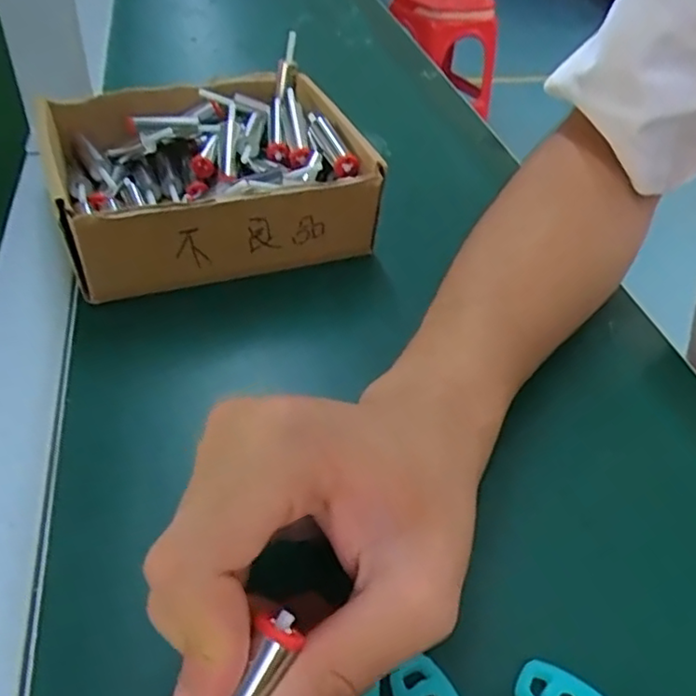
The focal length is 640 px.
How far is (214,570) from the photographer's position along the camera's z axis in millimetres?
146

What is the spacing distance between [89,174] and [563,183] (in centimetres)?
26.5

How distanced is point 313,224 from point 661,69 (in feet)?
0.577

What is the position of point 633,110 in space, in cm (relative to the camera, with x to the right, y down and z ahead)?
(13.2, -10.9, 29.6)

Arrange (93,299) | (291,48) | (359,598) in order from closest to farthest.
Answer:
1. (359,598)
2. (93,299)
3. (291,48)

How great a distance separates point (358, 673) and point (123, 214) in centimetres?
21.8

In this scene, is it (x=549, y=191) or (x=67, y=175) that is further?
(x=67, y=175)

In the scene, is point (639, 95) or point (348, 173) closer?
point (639, 95)

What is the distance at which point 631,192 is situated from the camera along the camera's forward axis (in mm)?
330

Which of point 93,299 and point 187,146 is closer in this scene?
point 93,299

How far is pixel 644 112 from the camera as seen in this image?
0.295 metres

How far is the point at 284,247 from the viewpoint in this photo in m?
0.344

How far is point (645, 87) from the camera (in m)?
0.289

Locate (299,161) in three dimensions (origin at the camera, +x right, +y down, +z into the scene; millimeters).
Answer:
(-28, -108, 373)

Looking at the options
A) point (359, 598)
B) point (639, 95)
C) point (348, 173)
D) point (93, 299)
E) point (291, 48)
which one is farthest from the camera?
point (291, 48)

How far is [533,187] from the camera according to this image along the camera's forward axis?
330mm

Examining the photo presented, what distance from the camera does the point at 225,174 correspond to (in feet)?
1.264

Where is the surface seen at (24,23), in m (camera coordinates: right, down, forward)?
(-0.305, -0.306, 0.608)

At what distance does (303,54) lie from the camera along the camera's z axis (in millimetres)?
431

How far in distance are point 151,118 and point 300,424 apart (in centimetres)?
29.0

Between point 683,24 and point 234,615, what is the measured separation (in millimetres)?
288

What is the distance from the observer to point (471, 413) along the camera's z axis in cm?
22.8
